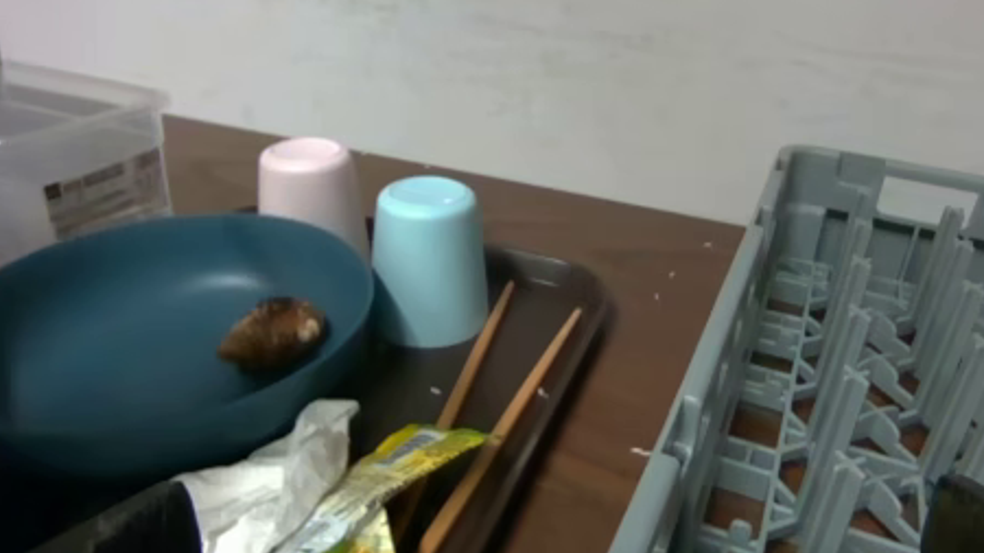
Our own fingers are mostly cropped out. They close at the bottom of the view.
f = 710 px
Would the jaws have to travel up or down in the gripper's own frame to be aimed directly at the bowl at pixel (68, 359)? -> down
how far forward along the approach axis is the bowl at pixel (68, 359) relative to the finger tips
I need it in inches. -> 9.9
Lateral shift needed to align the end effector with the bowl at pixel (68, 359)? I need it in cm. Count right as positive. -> -26.6
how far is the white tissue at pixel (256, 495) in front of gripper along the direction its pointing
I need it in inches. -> 5.4
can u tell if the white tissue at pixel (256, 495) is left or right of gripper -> left
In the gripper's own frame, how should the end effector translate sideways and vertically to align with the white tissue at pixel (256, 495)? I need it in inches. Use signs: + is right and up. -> [-4.6, -4.4]
